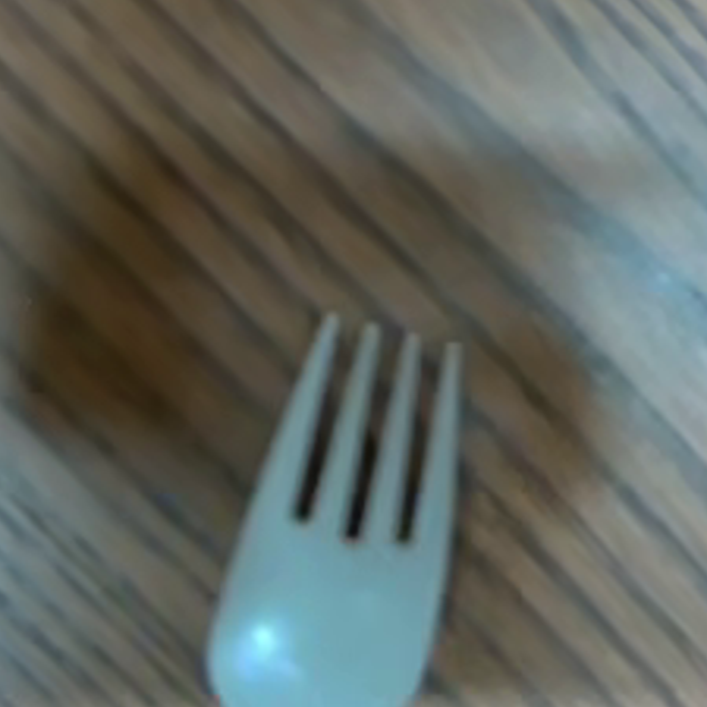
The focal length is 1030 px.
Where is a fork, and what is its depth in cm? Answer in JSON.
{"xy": [325, 630], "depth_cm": 12.0}
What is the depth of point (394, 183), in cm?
12.2
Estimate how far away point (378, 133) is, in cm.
12.1
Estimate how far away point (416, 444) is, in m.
0.128
